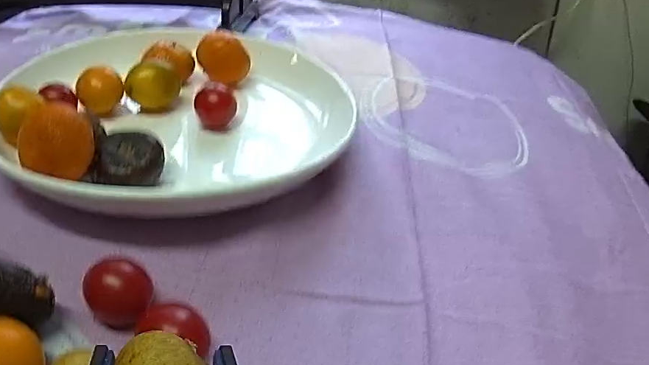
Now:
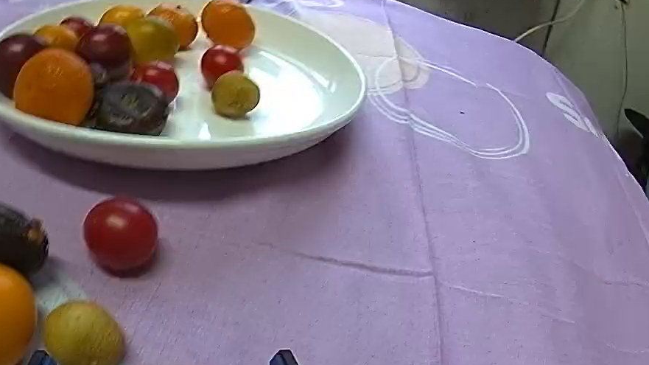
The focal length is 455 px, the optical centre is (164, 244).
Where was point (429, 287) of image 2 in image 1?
[420, 316]
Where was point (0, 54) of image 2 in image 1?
[2, 109]
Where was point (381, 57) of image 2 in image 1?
[378, 77]
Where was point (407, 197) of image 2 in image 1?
[400, 225]
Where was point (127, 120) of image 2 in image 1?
[127, 169]
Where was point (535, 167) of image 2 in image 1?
[533, 180]
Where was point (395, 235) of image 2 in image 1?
[387, 266]
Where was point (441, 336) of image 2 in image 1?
out of view
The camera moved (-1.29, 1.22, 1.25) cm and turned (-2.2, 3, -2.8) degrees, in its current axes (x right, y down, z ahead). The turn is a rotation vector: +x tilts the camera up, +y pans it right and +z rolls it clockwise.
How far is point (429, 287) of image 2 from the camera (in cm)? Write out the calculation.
In image 1: (420, 316)
Lens distortion: too large to triangulate
Estimated depth ~ 18.1 cm
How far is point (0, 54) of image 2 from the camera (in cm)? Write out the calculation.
In image 1: (2, 109)
Lens distortion: too large to triangulate
Estimated depth ~ 24.6 cm
